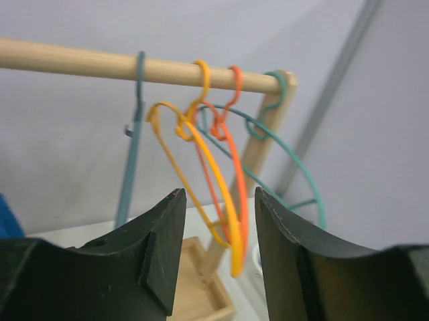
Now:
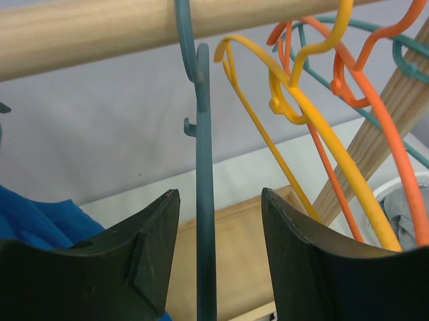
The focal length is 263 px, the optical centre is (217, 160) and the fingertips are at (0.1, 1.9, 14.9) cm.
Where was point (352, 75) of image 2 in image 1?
[219, 124]
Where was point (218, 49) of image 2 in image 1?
[150, 111]
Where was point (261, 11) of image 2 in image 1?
[171, 75]
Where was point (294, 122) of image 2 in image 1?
[187, 140]
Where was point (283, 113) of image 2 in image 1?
[182, 136]
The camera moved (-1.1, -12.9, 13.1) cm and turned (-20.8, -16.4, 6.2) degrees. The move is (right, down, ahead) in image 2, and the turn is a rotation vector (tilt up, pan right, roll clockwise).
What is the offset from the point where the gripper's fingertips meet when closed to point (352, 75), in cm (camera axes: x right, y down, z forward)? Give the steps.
Match in image 1: (219, 124)
Lens distortion: small
Without the rotation = (219, 124) rotated by (20.8, 16.4, -6.2) degrees = (292, 7)
Disparity in y = 7 - 75 = -68 px
Pixels from centre = 7 - 160 = -153 px
Depth = (focal length * move down - pixels from centre * move ahead) / disparity = (263 * (-12.9) - (-153) * 13.1) / (-68) = (-3392.7 - (-2004.3)) / (-68) = -1388.4 / (-68) = 20.4 cm
Right of the camera ~ 10.6 cm
Down from the camera ~ -6.8 cm
From the fingertips = (right, down, depth) - fingertips = (10.6, -6.8, 20.4) - (0.1, 1.9, 14.9) = (10.5, -8.7, 5.5) cm
Would the fingertips close on that exact spot? no
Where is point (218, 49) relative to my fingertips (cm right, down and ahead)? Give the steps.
Match in image 1: (150, 111)
Lens distortion: small
Without the rotation = (150, 111) rotated by (20.8, 16.4, -6.2) degrees = (212, 8)
Disparity in y = 8 - 49 = -41 px
Pixels from centre = 8 - 160 = -152 px
Depth = (focal length * move down - pixels from centre * move ahead) / disparity = (263 * (-12.9) - (-152) * 13.1) / (-41) = (-3392.7 - (-1991.2)) / (-41) = -1401.5 / (-41) = 34.2 cm
Right of the camera ~ 0.0 cm
Down from the camera ~ -14.6 cm
From the fingertips = (right, down, depth) - fingertips = (0.0, -14.6, 34.2) - (0.1, 1.9, 14.9) = (-0.1, -16.5, 19.3) cm
Would the fingertips close on that exact spot? no
